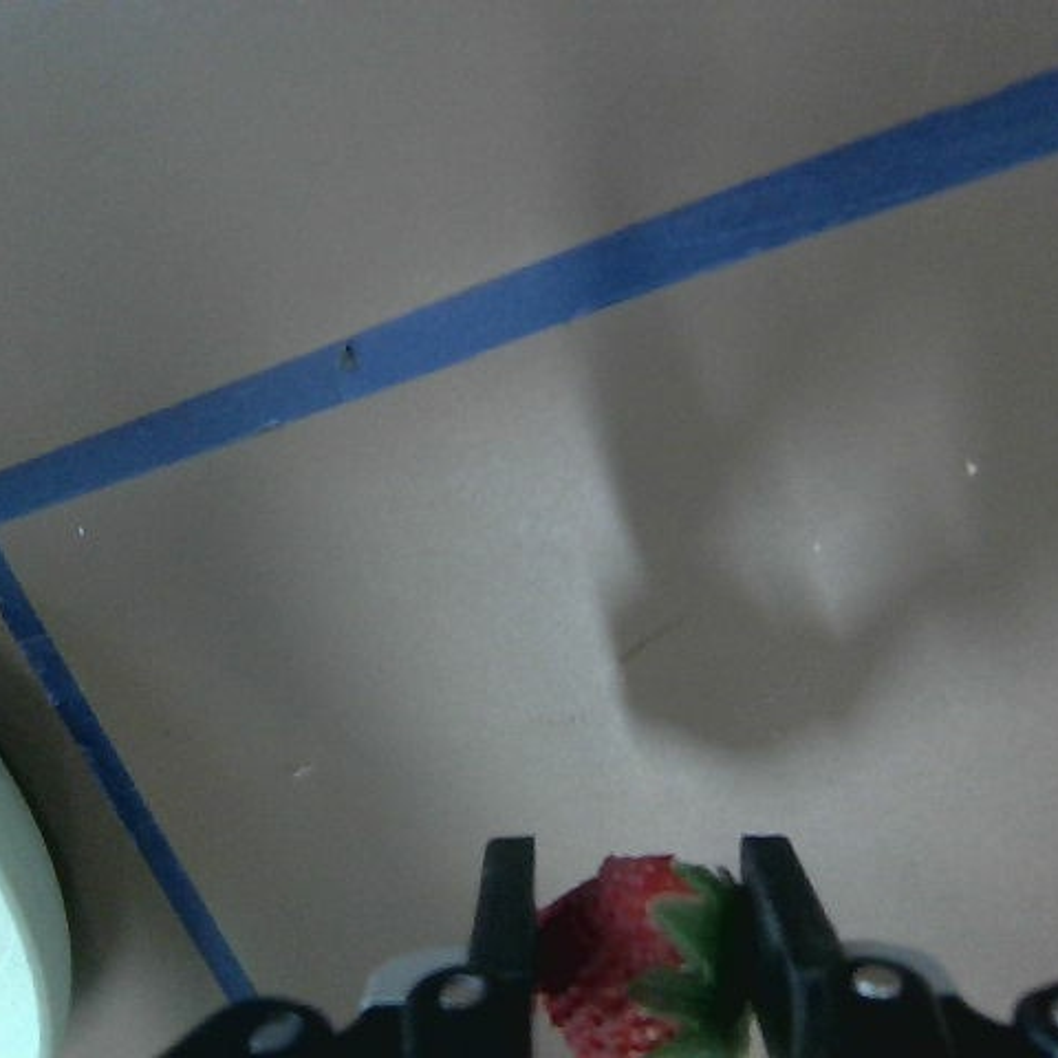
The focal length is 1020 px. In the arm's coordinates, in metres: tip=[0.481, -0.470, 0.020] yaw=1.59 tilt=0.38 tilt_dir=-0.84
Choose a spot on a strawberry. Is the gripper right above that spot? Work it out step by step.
Strawberry: at (638, 946)
Spot straight below the gripper: (638, 900)
Error right in the image ≈ 0.005 m
Error up in the image ≈ 0.011 m (measured in the arm's xy plane; from this camera angle, the point appears below the landing spot)
Image right, in the arm's axes = (cos(yaw), sin(yaw)) = (cos(1.59), sin(1.59)) = (-0.019, 1.000)
Image up, in the arm's axes = (-sin(yaw), cos(yaw)) = (-1.000, -0.019)
Move = error right × image right + error up × image up = 0.005 × (-0.019, 1.000) + 0.011 × (-1.000, -0.019) = (-0.011, 0.005) m
New position = tip + move = (0.481, -0.470) + (-0.011, 0.005) = (0.470, -0.465) m
Length of the move = √((-0.011)² + 0.005²) = 0.012 m
Lined up (within 0.02 m)? 0.012 < 0.02, so yes
